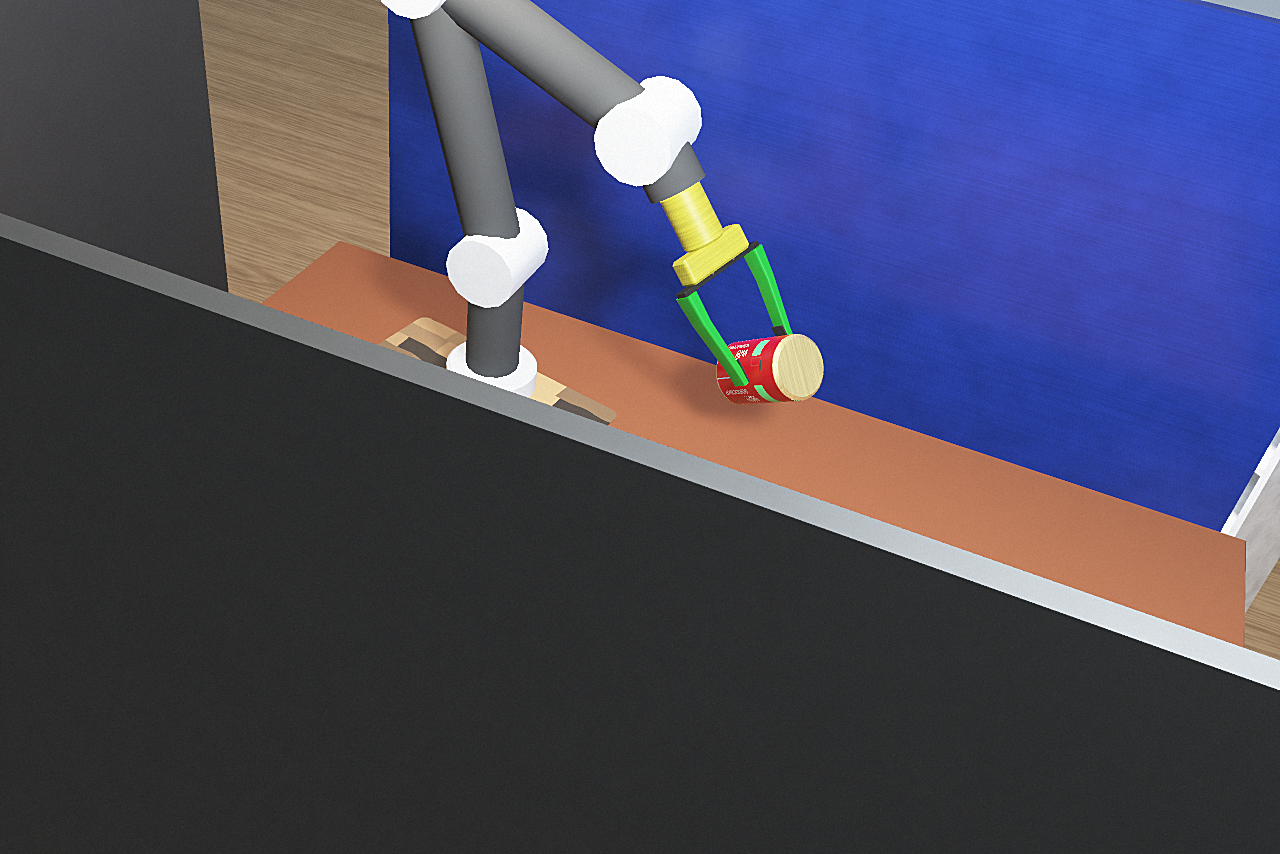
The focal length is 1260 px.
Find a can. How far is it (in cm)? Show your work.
Location: (774, 370)
Edges: (716, 374), (822, 365)
Span in the image = √((822 - 716)² + (374 - 365)²) = 106 px
Real span ≈ 12.4 cm
Distance = focal length × real span / span in the image = 1260 × 12.4 / 106 = 147.4 cm
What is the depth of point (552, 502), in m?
0.692
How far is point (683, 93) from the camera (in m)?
1.346
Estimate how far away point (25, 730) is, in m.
1.099
